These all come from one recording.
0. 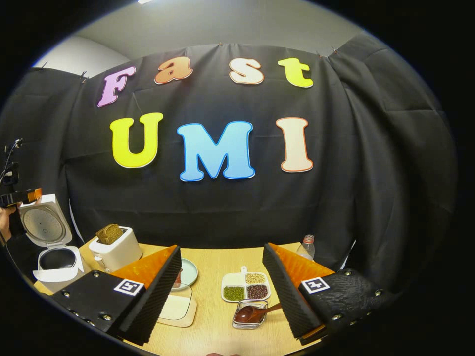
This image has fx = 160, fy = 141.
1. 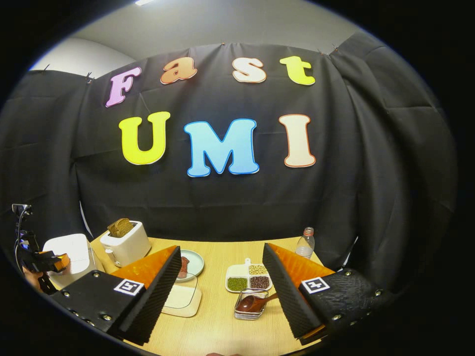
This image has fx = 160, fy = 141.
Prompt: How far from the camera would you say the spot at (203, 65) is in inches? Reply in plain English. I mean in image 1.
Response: Maybe 26.7 in.

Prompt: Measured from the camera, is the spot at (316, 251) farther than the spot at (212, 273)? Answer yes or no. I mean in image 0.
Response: yes

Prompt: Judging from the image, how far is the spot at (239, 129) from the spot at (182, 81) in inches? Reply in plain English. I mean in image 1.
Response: About 17.7 in.

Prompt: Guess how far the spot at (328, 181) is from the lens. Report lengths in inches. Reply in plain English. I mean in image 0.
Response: 28.2 in from the camera.

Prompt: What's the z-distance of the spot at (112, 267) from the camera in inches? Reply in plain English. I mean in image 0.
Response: Around 13.3 in.

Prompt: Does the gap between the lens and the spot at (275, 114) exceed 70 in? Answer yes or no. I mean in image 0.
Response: no

